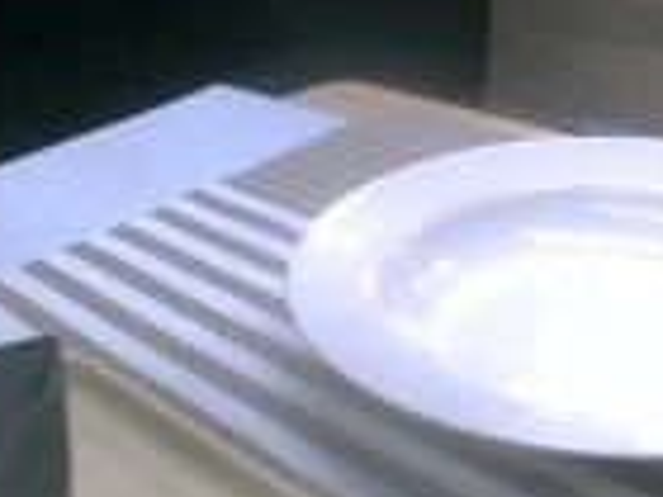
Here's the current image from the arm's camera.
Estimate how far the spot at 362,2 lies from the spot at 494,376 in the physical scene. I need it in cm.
88.1
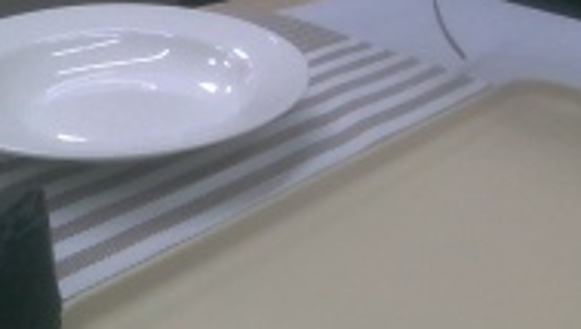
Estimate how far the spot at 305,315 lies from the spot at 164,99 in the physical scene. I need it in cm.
19.5
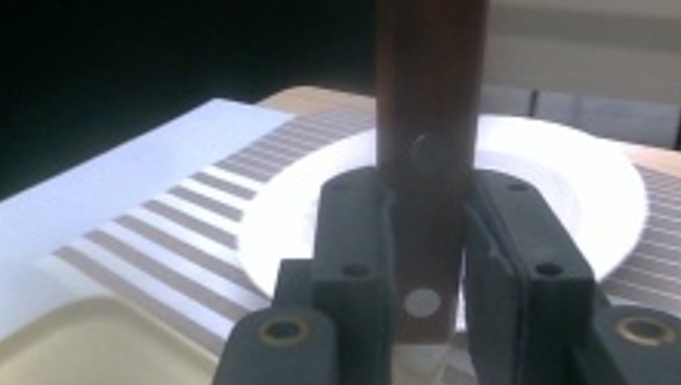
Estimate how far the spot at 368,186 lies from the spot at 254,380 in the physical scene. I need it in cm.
3.2
